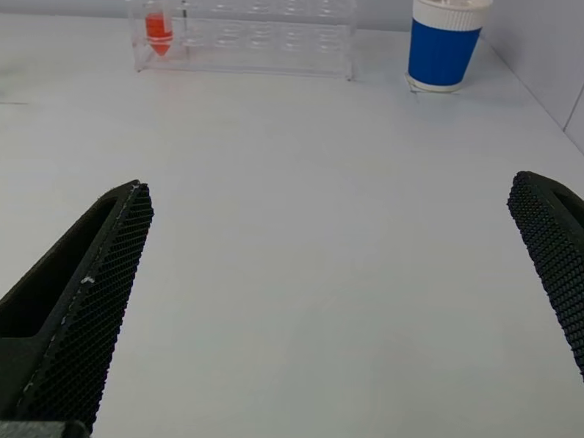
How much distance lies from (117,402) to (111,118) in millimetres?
284

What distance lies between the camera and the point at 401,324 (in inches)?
10.49

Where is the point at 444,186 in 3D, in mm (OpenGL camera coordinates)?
(118, 26, -371)

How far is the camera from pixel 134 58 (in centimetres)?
50.9

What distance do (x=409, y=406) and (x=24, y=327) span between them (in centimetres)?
19.0

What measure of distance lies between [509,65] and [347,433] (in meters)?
0.51

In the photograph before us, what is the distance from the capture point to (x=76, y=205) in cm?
33.6

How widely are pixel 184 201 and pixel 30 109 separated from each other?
0.697 ft

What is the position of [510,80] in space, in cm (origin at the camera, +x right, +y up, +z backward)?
(24.8, 15.8, -53.9)

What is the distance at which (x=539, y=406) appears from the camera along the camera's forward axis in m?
0.23

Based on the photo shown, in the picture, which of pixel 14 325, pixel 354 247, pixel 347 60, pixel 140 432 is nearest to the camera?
pixel 14 325

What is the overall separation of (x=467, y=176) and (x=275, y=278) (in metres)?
0.19

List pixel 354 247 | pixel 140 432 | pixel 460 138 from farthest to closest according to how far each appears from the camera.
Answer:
1. pixel 460 138
2. pixel 354 247
3. pixel 140 432

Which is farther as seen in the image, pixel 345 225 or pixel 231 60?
pixel 231 60

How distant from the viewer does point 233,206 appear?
1.123ft

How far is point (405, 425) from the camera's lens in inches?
8.71

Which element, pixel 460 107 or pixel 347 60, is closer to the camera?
pixel 460 107

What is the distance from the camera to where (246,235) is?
318 mm

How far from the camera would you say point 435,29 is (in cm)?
45.7

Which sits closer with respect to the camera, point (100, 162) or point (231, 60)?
point (100, 162)

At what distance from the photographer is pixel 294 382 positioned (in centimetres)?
23.7

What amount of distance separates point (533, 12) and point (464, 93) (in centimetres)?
12.3

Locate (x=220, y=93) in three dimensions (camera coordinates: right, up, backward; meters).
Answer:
(-0.072, 0.126, -0.480)
